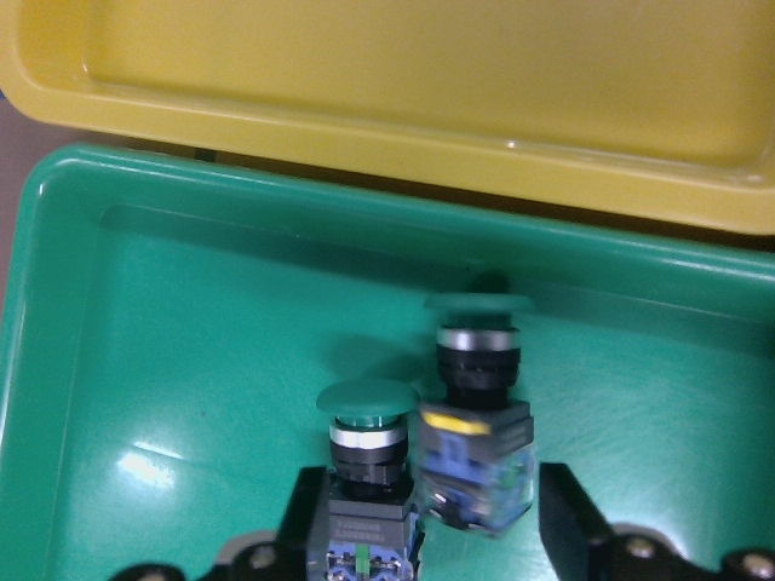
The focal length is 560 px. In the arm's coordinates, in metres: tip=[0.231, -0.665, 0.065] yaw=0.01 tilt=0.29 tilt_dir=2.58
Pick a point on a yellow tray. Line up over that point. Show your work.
Yellow tray: pixel (363, 72)
Where the gripper would land: (447, 464)
Error right in the image: about -0.035 m
Error up in the image: about 0.149 m
Image right, in the arm's axes = (cos(yaw), sin(yaw)) = (cos(0.01), sin(0.01)) = (1.000, 0.010)
Image up, in the arm's axes = (-sin(yaw), cos(yaw)) = (-0.010, 1.000)
Move = error right * image right + error up * image up = -0.035 * (1.000, 0.010) + 0.149 * (-0.010, 1.000) = (-0.036, 0.149) m
Goal = tip + move = (0.231, -0.665) + (-0.036, 0.149) = (0.195, -0.516) m
Length of the move = sqrt((-0.036)^2 + 0.149^2) = 0.153 m
Lined up to begin with (within 0.02 m)? 0.153 >= 0.02, so no
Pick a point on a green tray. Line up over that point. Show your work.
Green tray: pixel (182, 363)
Where the gripper would land: (447, 464)
Error right in the image: about -0.122 m
Error up in the image: about 0.030 m
Image right, in the arm's axes = (cos(yaw), sin(yaw)) = (cos(0.01), sin(0.01)) = (1.000, 0.010)
Image up, in the arm's axes = (-sin(yaw), cos(yaw)) = (-0.010, 1.000)
Move = error right * image right + error up * image up = -0.122 * (1.000, 0.010) + 0.030 * (-0.010, 1.000) = (-0.122, 0.029) m
Goal = tip + move = (0.231, -0.665) + (-0.122, 0.029) = (0.109, -0.636) m
Length of the move = sqrt((-0.122)^2 + 0.029^2) = 0.125 m
Lined up to begin with (within 0.02 m)? 0.125 >= 0.02, so no
